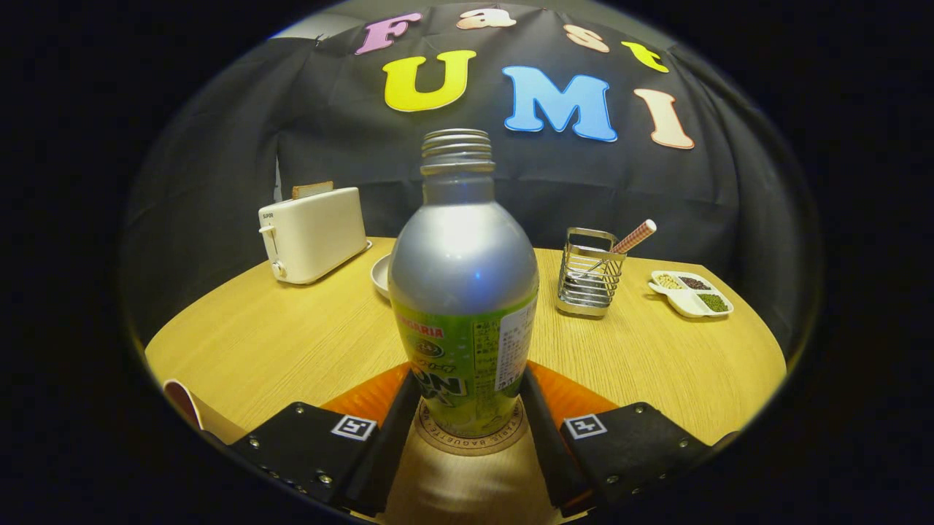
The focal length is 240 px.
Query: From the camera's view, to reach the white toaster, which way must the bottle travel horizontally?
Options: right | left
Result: left
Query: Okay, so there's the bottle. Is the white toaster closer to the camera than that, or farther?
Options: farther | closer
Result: farther
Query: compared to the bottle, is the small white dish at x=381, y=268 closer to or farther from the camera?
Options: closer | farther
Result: farther
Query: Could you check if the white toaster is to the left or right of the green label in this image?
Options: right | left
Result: left
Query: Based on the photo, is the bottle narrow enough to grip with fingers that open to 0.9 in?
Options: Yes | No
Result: No
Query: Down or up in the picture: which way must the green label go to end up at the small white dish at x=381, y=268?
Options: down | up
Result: up
